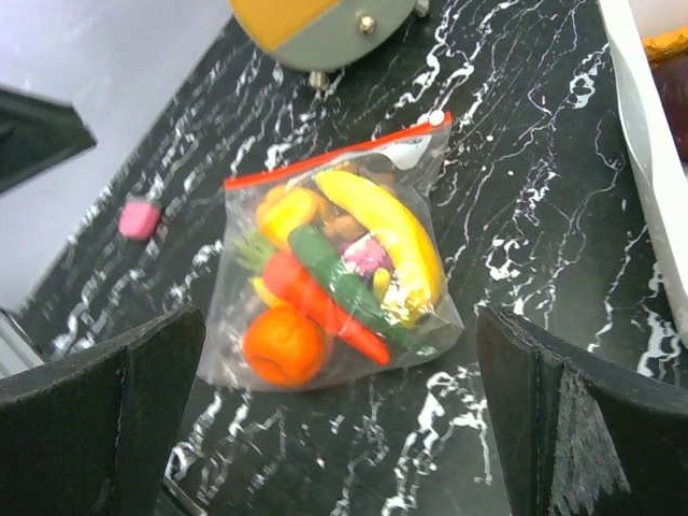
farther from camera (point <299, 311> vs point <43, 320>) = Point <43, 320>
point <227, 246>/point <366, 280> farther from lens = Point <227, 246>
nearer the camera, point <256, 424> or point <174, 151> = Point <256, 424>
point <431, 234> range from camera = 384 mm
